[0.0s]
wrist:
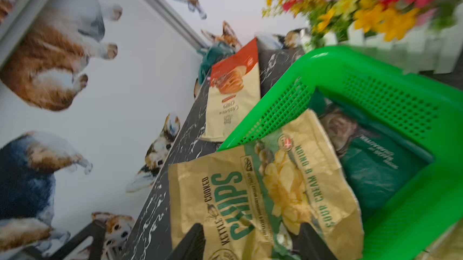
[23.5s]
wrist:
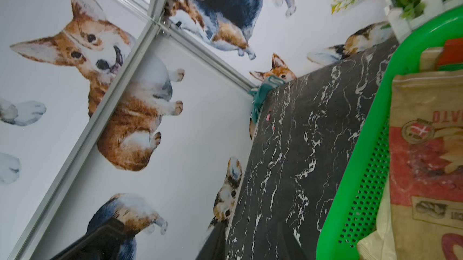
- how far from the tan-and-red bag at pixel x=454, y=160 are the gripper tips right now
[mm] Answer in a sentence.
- The Euclidean distance from the gripper fingertips to the tan-and-red bag at pixel x=454, y=160 is 220 millimetres.
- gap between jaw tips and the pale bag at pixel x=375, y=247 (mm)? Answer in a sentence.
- The Euclidean distance from the gripper fingertips to the pale bag at pixel x=375, y=247 is 223 millimetres.
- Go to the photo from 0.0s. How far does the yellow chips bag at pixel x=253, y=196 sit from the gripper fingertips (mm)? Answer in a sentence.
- The yellow chips bag at pixel x=253, y=196 lies roughly 182 millimetres from the fingertips.
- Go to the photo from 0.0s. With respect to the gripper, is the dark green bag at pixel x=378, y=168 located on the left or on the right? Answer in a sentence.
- With respect to the fingers, the dark green bag at pixel x=378, y=168 is located on the right.
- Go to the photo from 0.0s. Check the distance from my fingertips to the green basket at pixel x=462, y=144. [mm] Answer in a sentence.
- Measured at the fingertips, my distance to the green basket at pixel x=462, y=144 is 242 millimetres.
